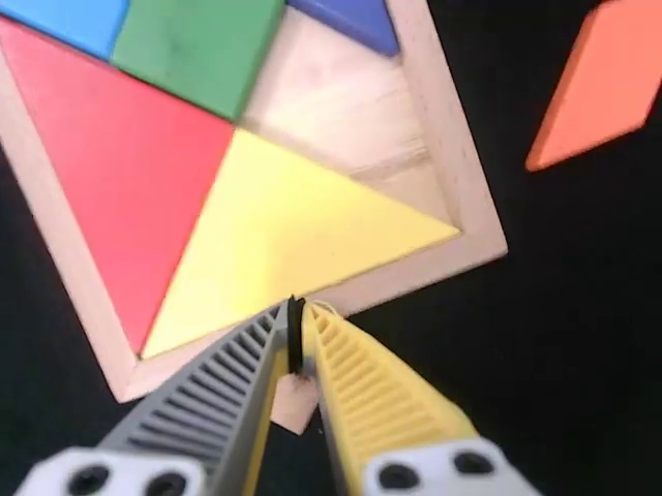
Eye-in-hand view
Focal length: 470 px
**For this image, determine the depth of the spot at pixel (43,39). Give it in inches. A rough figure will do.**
5 inches

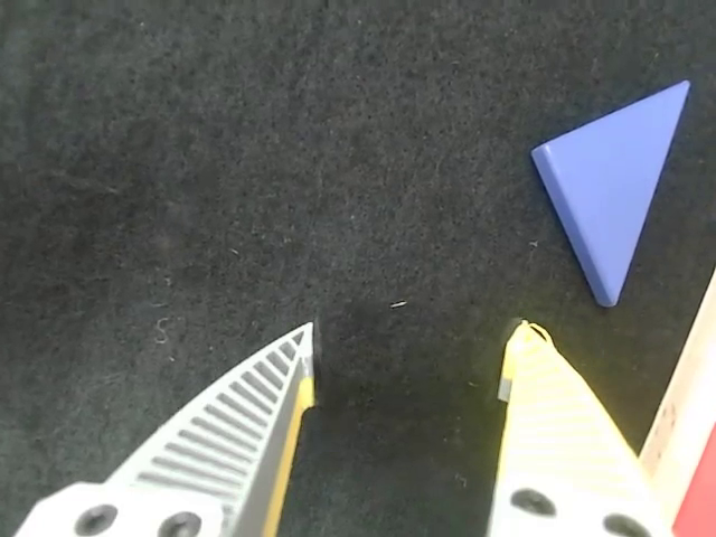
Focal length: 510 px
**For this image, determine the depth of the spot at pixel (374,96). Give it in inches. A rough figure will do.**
6 inches

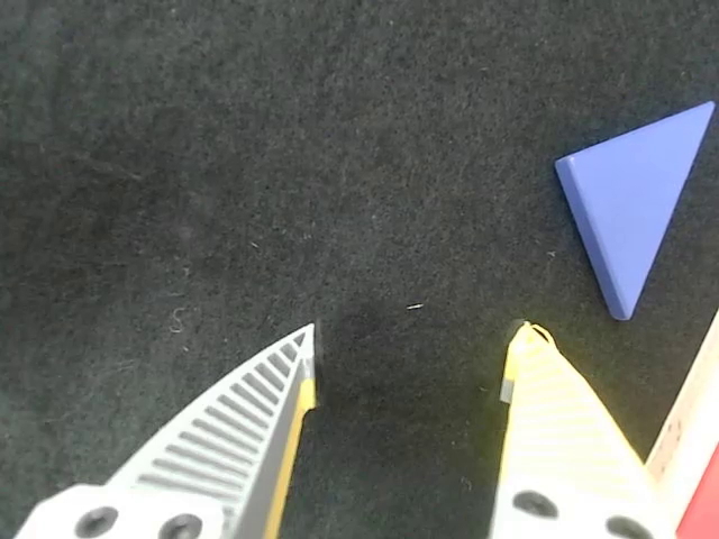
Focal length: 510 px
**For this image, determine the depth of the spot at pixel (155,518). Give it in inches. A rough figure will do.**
3 inches

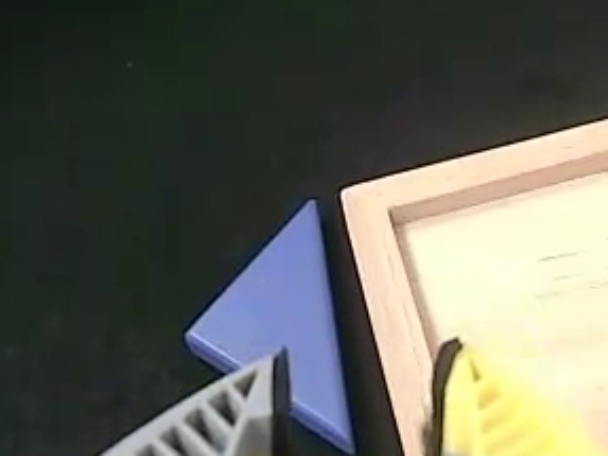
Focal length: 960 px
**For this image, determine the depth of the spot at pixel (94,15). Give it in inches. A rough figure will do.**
12 inches

